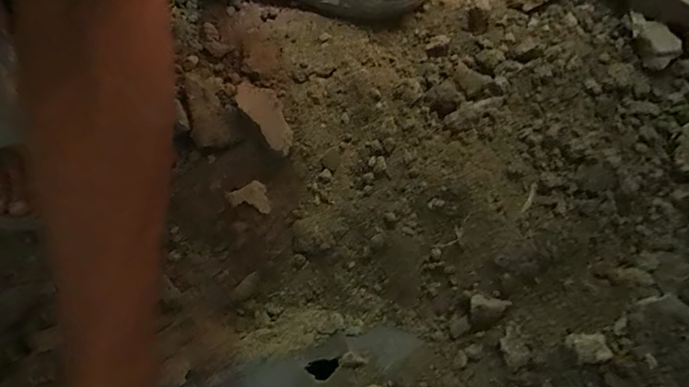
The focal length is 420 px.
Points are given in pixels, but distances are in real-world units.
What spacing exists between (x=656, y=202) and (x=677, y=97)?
0.12 meters

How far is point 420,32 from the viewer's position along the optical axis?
448 millimetres

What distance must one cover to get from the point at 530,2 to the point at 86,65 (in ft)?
1.37

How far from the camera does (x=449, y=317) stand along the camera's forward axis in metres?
0.35

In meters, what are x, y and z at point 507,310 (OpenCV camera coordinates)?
(0.130, 0.093, 0.333)

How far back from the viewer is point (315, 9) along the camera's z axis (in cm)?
48.7

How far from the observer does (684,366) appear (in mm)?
294

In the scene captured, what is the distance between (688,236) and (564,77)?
17.8cm

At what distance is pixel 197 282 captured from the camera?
39.6 cm

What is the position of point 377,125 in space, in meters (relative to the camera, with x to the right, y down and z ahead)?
(0.031, -0.062, 0.393)

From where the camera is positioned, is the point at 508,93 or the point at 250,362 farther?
the point at 508,93

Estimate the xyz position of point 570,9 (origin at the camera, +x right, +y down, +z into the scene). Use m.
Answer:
(0.239, -0.195, 0.449)

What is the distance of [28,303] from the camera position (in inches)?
15.47

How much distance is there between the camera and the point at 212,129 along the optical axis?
0.40m

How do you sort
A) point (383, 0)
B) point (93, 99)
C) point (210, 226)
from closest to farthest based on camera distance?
point (93, 99)
point (210, 226)
point (383, 0)

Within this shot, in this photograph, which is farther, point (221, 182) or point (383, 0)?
point (383, 0)

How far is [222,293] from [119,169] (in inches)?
7.18

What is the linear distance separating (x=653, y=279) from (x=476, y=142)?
177mm

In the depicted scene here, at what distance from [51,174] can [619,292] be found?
0.40 meters

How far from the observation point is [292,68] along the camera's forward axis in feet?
1.46

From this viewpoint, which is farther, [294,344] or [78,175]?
[294,344]

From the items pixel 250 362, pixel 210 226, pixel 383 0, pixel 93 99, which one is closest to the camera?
pixel 93 99

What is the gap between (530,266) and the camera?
336 millimetres
